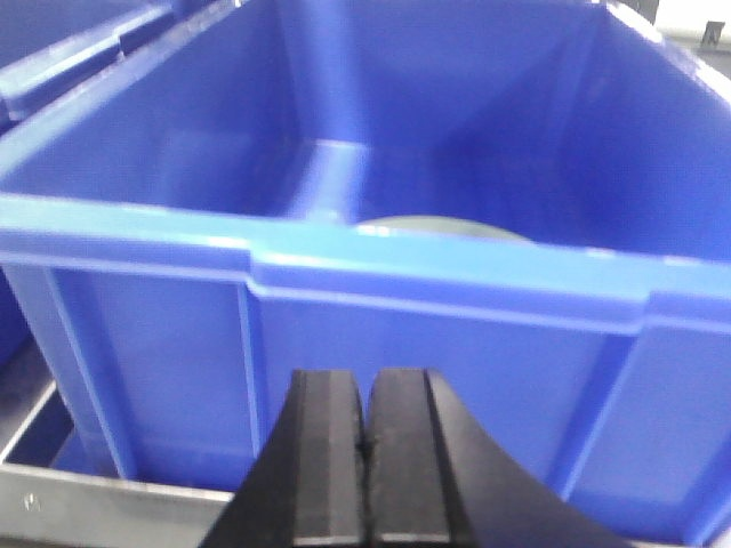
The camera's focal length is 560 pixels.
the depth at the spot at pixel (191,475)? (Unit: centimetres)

Approximately 26.8 cm.

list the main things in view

Blue bins, pale green rounded object, dark gripper fingers, grey metallic surface

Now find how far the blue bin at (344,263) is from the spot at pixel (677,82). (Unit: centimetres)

30.5 cm

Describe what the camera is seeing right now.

A blue plastic bin fills most of the view, with a pale greenish rounded object partly visible inside it. Two dark gripper fingers reach up from the bottom edge in front of the bin. More blue plastic shows at the left, and there is a grey metallic surface below.

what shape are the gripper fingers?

Long, straight and narrow bars

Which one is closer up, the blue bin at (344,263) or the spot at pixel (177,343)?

Should be the blue bin at (344,263).

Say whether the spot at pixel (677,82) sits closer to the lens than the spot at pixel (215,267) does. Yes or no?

no

